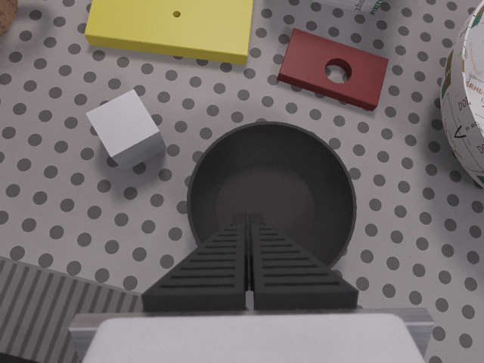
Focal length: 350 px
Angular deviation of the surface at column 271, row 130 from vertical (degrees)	12°
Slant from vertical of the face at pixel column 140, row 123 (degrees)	90°
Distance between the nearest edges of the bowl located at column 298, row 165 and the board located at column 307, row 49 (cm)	4 cm
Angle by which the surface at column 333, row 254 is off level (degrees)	79°
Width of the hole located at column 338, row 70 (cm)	2 cm
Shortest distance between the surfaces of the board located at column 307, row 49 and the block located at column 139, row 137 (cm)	9 cm
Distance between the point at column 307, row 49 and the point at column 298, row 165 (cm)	8 cm
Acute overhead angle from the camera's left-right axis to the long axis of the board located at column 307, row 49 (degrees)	18°
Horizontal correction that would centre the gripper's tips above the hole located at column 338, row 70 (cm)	13 cm
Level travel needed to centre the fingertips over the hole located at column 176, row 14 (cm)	15 cm
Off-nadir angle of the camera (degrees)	14°
